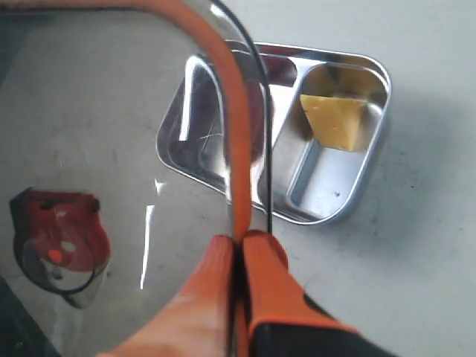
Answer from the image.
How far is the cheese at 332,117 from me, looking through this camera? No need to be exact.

32 cm

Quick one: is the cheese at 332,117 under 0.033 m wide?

no

